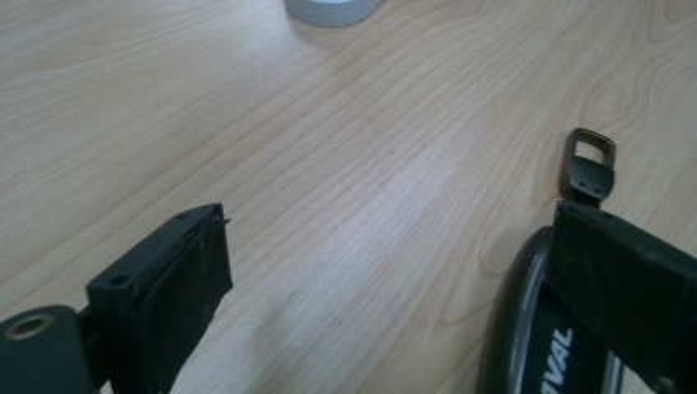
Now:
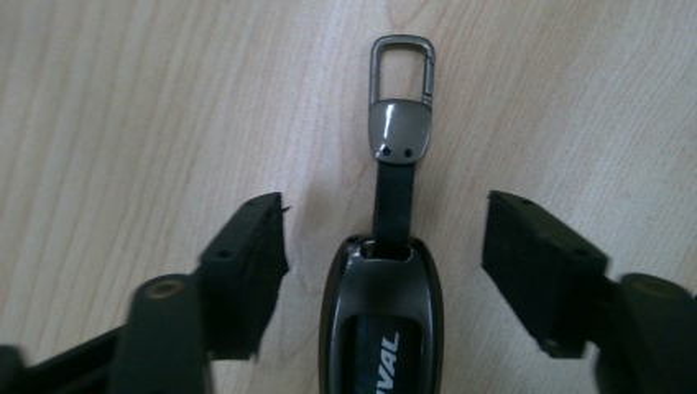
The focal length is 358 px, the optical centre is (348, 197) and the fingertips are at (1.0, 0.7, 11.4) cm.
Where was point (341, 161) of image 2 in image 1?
[532, 188]
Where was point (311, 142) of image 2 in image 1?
[513, 169]
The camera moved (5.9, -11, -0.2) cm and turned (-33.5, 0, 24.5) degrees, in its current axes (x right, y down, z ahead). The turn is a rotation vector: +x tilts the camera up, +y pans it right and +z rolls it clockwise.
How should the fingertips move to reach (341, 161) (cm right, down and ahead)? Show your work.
Match in image 1: (532, 188)
Lens distortion: small
Corrected for the turn = (532, 188) rotated by (33.5, 0, -24.5) degrees = (508, -158)
Disparity in y = -158 − 161 = -319 px
Pixels from centre = -158 − 197 = -355 px
Depth = (focal length × move down − pixels from centre × move ahead) ÷ disparity = (358 × (-11) − (-355) × (-0.2)) ÷ (-319) = (-3938 − 71) ÷ (-319) = -4009 ÷ (-319) = 12.6 cm
Right of the camera = (x − centre x) × depth ÷ focal length = (341 − 348) × 12.6 ÷ 358 = -0.2 cm
Down from the camera = (y − centre y) × depth ÷ focal length = (161 − 197) × 12.6 ÷ 358 = -1.3 cm
From the fingertips = (right, down, depth) − fingertips = (-0.2, -1.3, 12.6) − (1.0, 0.7, 11.4) = (-1.2, -2.0, 1.2) cm
Between the fingers? no
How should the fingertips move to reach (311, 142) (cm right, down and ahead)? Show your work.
Match in image 1: (513, 169)
Lens distortion: small
Corrected for the turn = (513, 169) rotated by (33.5, 0, -24.5) degrees = (479, -178)
Disparity in y = -178 − 142 = -320 px
Pixels from centre = -178 − 197 = -375 px
Depth = (focal length × move down − pixels from centre × move ahead) ÷ disparity = (358 × (-11) − (-375) × (-0.2)) ÷ (-320) = (-3938 − 75) ÷ (-320) = -4013 ÷ (-320) = 12.5 cm
Right of the camera = (x − centre x) × depth ÷ focal length = (311 − 348) × 12.5 ÷ 358 = -1.3 cm
Down from the camera = (y − centre y) × depth ÷ focal length = (142 − 197) × 12.5 ÷ 358 = -1.9 cm
From the fingertips = (right, down, depth) − fingertips = (-1.3, -1.9, 12.5) − (1.0, 0.7, 11.4) = (-2.3, -2.6, 1.1) cm
Between the fingers? no
